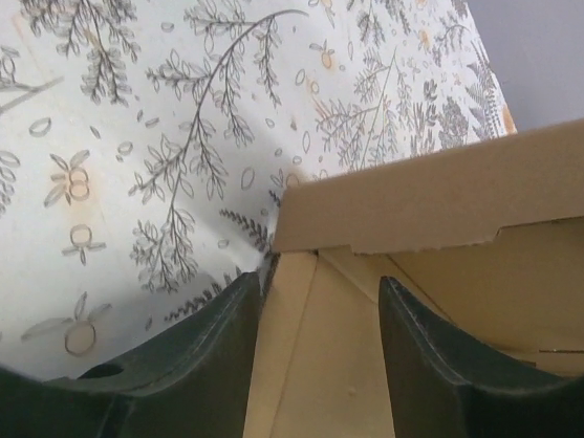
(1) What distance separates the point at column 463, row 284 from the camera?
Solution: 23.4 cm.
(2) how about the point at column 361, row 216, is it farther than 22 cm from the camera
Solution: No.
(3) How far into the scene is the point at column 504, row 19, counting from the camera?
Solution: 51.7 cm.
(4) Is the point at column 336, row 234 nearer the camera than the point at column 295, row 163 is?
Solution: Yes.
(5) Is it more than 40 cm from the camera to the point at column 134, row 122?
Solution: No.
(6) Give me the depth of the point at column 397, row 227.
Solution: 14.2 cm.
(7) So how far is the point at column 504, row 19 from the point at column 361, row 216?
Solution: 49.2 cm.
